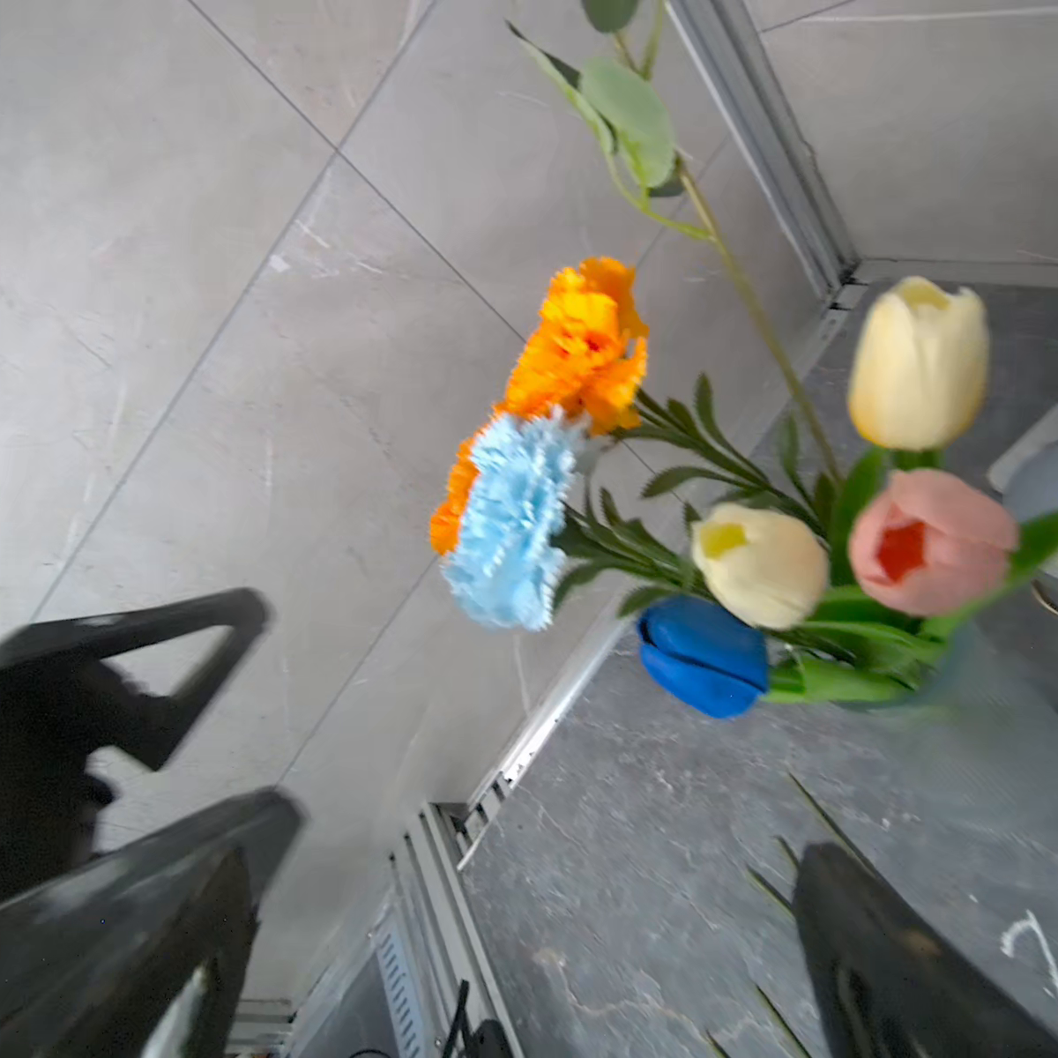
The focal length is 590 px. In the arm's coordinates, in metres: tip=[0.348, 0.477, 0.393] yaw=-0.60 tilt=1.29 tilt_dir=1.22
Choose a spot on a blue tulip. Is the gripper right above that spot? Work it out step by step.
Blue tulip: pixel (703, 651)
Going straight down, the gripper lands at: (1011, 1037)
Error right in the picture ≈ 0.004 m
Error up in the picture ≈ 0.068 m
Picture right, in the arm's axes = (cos(yaw), sin(yaw)) = (cos(-0.60), sin(-0.60)) = (0.825, -0.565)
Picture up, in the arm's axes = (-sin(yaw), cos(yaw)) = (0.565, 0.825)
Move = error right · picture right + error up · picture up = 0.004 · (0.825, -0.565) + 0.068 · (0.565, 0.825) = (0.042, 0.054) m
New position = tip + move = (0.348, 0.477) + (0.042, 0.054) = (0.390, 0.531) m
Length of the move = √(0.042² + 0.054²) = 0.068 m
Lined up (within 0.02 m)? 0.068 ≥ 0.02, so no
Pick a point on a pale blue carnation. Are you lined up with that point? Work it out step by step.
Pale blue carnation: pixel (503, 567)
Going straight down, the gripper lands at: (1011, 1037)
Error right in the picture ≈ -0.031 m
Error up in the picture ≈ 0.086 m
Picture right, in the arm's axes = (cos(yaw), sin(yaw)) = (cos(-0.60), sin(-0.60)) = (0.825, -0.565)
Picture up, in the arm's axes = (-sin(yaw), cos(yaw)) = (0.565, 0.825)
Move = error right · picture right + error up · picture up = -0.031 · (0.825, -0.565) + 0.086 · (0.565, 0.825) = (0.023, 0.088) m
New position = tip + move = (0.348, 0.477) + (0.023, 0.088) = (0.371, 0.565) m
Length of the move = √(0.023² + 0.088²) = 0.091 m
Lined up (within 0.02 m)? 0.091 ≥ 0.02, so no
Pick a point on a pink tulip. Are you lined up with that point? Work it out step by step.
Pink tulip: pixel (932, 541)
Going straight down, the gripper lands at: (1011, 1037)
Error right in the picture ≈ 0.070 m (as if seen from straight overhead; perspective puts the point's pixel left of the landing spot)
Error up in the picture ≈ 0.065 m
Picture right, in the arm's axes = (cos(yaw), sin(yaw)) = (cos(-0.60), sin(-0.60)) = (0.825, -0.565)
Picture up, in the arm's axes = (-sin(yaw), cos(yaw)) = (0.565, 0.825)
Move = error right · picture right + error up · picture up = 0.070 · (0.825, -0.565) + 0.065 · (0.565, 0.825) = (0.094, 0.014) m
New position = tip + move = (0.348, 0.477) + (0.094, 0.014) = (0.442, 0.491) m
Length of the move = √(0.094² + 0.014²) = 0.095 m
Lined up (within 0.02 m)? 0.095 ≥ 0.02, so no
